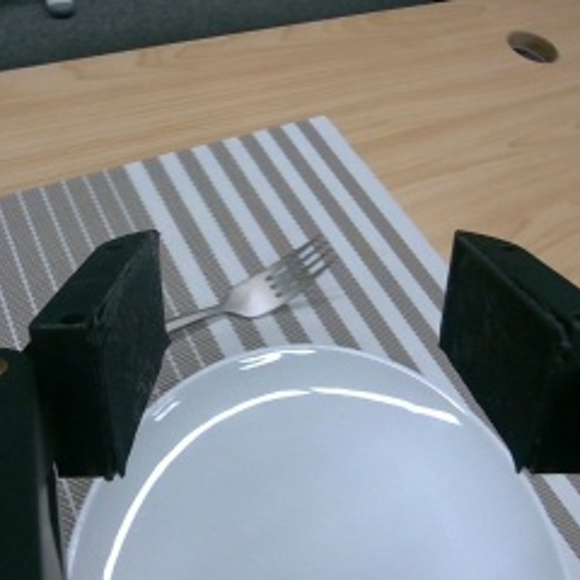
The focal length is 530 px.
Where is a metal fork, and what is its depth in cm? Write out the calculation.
Pixel: (274, 286)
Edges: (245, 280), (264, 314)
Span in the image = sqrt((264 - 245)**2 + (314 - 280)**2) = 39 px
Actual span ~ 2.2 cm
Depth = focal length * actual span / span in the image = 530 * 2.2 / 39 = 29.9 cm
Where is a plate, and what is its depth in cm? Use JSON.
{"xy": [315, 470], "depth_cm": 24.3}
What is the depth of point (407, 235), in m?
0.329
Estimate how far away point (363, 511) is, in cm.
23.6
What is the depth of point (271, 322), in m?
0.281
